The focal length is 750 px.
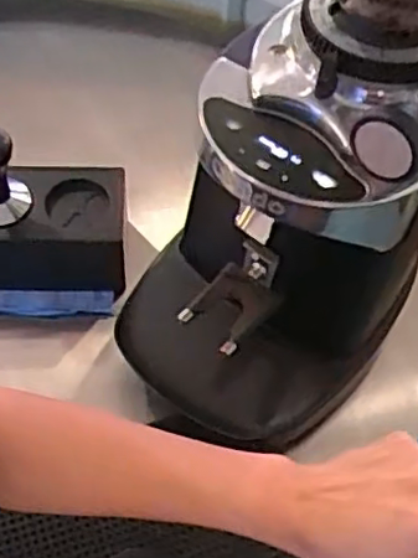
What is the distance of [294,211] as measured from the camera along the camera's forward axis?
0.479m

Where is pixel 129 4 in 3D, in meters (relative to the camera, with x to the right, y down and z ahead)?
(-0.100, -0.341, 0.952)

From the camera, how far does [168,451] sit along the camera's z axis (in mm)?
439

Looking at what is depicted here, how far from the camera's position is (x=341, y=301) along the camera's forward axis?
612mm

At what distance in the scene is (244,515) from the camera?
1.389 feet

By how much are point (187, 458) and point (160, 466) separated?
17 millimetres

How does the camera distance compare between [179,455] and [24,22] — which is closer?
[179,455]

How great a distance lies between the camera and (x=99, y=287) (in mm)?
707

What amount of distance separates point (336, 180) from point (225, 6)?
53.7 centimetres

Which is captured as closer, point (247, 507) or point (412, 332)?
point (247, 507)

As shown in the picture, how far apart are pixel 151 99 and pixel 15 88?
0.546ft

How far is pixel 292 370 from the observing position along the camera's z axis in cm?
62.3

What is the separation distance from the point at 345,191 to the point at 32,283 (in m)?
0.340

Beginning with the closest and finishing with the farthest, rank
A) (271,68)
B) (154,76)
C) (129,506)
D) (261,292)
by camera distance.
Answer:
1. (129,506)
2. (271,68)
3. (261,292)
4. (154,76)

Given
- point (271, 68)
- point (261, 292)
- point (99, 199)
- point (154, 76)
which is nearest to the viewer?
point (271, 68)

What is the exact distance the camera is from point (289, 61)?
1.720ft

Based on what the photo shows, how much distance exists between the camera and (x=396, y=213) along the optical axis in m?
0.491

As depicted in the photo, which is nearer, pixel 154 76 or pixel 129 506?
pixel 129 506

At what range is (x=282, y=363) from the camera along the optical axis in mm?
625

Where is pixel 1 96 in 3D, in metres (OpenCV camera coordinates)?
(-0.250, -0.220, 0.899)

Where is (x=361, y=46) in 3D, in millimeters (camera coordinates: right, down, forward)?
(92, -141, 478)

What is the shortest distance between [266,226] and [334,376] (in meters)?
0.154

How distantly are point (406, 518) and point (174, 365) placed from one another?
0.880 ft
